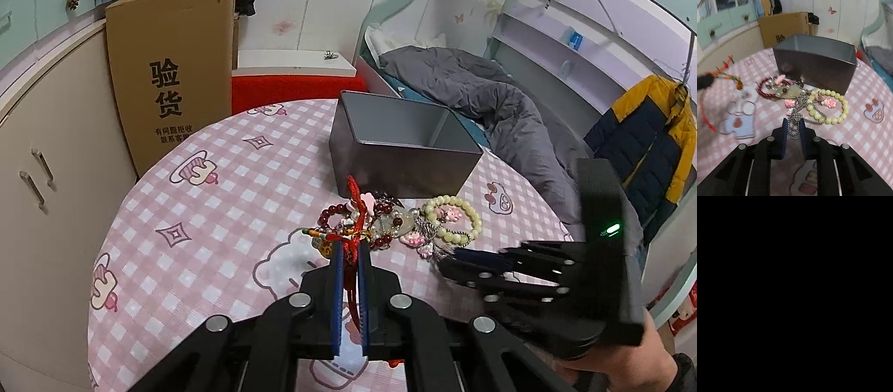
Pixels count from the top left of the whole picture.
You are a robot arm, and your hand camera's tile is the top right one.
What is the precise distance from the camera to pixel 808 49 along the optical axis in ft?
0.69

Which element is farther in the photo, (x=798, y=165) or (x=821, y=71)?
(x=821, y=71)

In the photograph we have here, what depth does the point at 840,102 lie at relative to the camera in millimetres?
146

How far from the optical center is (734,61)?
0.62m

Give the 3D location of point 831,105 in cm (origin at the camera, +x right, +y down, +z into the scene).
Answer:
(5.8, 1.3, 14.0)

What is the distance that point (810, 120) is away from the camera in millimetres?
131

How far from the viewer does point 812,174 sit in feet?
0.28

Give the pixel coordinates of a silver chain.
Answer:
(795,123)

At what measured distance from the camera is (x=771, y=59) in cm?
24.9

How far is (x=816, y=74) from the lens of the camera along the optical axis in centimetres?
14.8

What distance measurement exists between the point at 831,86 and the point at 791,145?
0.371ft

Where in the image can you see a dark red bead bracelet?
(768, 90)

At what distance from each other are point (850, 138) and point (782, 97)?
0.13 metres

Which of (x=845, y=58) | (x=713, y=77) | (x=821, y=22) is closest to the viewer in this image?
(x=713, y=77)

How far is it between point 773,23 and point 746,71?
29.72 inches

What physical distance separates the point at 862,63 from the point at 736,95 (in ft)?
1.11

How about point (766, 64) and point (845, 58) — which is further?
point (766, 64)

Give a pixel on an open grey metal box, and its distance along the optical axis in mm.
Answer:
(816, 62), 131 mm

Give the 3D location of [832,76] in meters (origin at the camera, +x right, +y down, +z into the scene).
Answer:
(0.057, -0.034, 0.135)

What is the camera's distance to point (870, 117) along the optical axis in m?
0.12

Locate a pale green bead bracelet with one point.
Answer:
(831, 108)
